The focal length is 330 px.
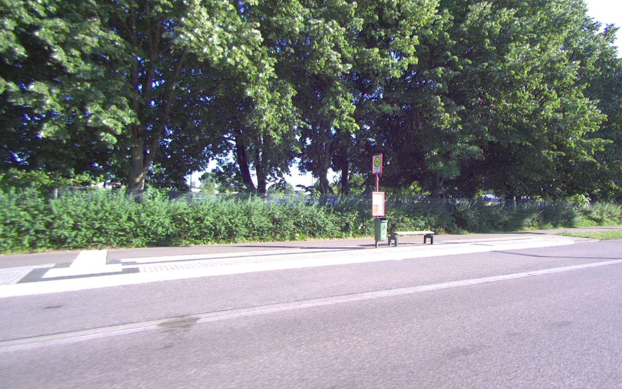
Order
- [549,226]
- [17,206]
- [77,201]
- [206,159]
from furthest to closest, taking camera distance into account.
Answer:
[549,226] > [206,159] > [77,201] > [17,206]

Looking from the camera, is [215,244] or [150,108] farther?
[150,108]

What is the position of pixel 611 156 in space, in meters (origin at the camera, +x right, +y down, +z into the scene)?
(20.00, -2.45, 21.93)

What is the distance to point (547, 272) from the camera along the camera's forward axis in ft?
26.7

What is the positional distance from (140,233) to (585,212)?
32.3 meters

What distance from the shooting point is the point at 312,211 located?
1343 centimetres

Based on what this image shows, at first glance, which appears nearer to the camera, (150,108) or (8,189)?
(8,189)

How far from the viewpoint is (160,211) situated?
10866 mm

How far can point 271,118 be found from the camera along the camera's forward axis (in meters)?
11.6

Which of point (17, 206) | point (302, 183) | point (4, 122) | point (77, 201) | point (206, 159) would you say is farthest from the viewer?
point (302, 183)

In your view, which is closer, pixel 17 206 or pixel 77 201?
pixel 17 206

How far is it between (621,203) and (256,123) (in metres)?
40.9

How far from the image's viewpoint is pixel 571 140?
56.6 ft

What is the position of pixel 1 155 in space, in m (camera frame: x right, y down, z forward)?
(-11.90, -1.45, 13.11)

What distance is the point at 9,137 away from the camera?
1136 centimetres

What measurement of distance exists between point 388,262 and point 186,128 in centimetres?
949

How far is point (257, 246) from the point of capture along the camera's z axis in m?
10.3

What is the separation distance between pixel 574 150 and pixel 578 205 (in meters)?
14.7

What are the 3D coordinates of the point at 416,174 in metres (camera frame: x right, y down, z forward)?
(7.24, -1.32, 22.85)

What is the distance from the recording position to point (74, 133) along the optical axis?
11.9m

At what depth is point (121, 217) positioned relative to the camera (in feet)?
33.4

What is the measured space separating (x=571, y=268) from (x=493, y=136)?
28.4 feet

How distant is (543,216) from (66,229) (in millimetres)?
26754
